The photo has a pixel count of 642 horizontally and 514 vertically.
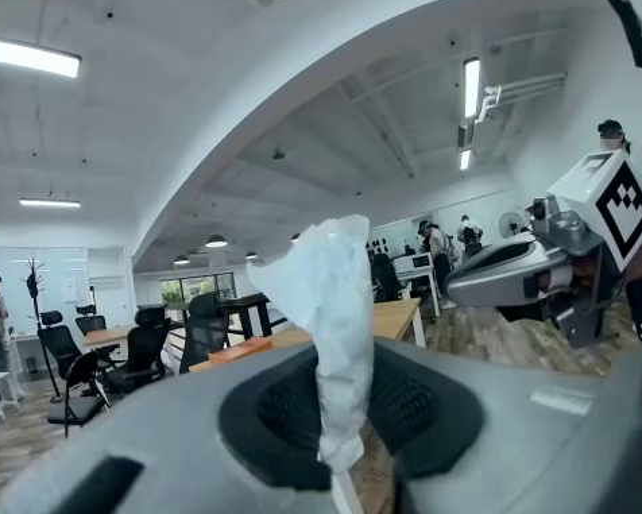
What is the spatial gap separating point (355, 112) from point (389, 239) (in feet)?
12.909

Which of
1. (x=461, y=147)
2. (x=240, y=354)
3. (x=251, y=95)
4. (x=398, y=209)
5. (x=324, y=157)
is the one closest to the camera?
(x=240, y=354)

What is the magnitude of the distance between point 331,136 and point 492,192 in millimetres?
4992

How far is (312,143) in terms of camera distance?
380.3 cm

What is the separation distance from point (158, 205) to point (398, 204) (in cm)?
601.2

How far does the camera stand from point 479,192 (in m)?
4.845

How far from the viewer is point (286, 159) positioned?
4.260 m

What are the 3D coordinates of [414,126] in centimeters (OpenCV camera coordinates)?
(189.3, -266.5, 341.6)

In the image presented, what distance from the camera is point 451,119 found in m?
3.150

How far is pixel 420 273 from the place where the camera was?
3.024 meters

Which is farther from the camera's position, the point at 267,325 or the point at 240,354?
the point at 267,325

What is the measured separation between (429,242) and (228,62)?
3.678 meters

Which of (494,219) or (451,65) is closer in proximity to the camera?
(451,65)

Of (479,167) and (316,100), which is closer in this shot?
(316,100)

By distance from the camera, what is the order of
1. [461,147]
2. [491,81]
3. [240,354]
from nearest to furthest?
[240,354], [491,81], [461,147]

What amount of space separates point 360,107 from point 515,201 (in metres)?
5.378

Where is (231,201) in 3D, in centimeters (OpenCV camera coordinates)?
(-256.3, -154.0, 543.6)

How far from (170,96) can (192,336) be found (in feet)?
9.840

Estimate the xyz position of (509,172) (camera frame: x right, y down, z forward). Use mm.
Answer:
(5615, -2474, 4356)

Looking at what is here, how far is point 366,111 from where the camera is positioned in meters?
2.818

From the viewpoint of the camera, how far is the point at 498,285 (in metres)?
0.126

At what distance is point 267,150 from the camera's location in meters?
3.779

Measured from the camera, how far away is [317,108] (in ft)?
9.280
